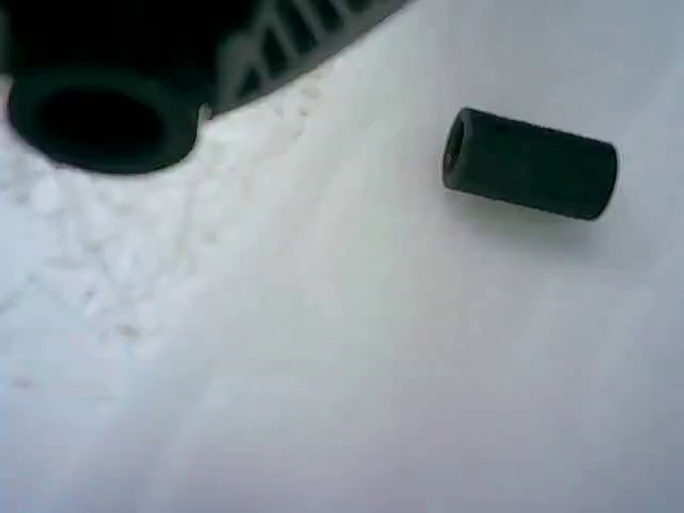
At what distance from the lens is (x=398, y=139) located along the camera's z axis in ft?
0.728

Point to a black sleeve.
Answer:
[103, 121]

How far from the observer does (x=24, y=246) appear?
0.762 ft

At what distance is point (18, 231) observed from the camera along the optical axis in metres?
0.231

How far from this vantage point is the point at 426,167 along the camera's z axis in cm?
22.4

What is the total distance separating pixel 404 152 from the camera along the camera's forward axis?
0.732ft

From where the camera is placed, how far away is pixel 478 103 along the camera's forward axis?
0.718 ft

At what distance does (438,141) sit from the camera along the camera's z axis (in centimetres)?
22.2
